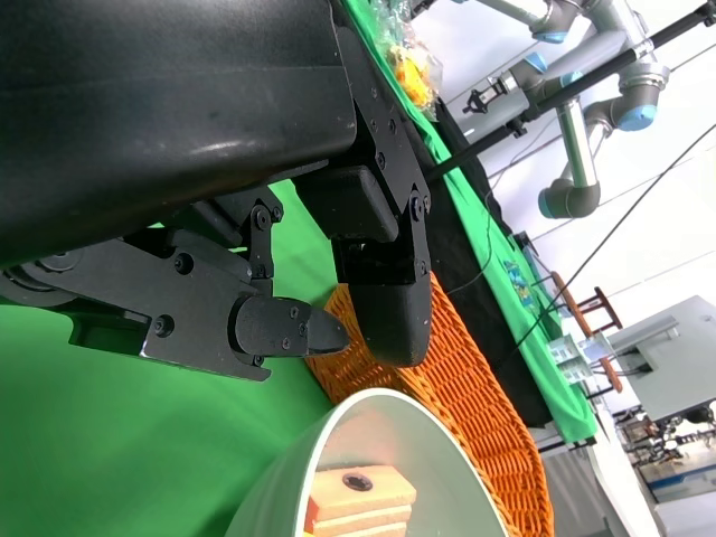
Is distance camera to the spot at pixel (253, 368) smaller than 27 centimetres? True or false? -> true
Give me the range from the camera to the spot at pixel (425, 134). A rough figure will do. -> 94 centimetres
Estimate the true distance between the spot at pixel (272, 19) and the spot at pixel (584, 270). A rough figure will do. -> 204 centimetres
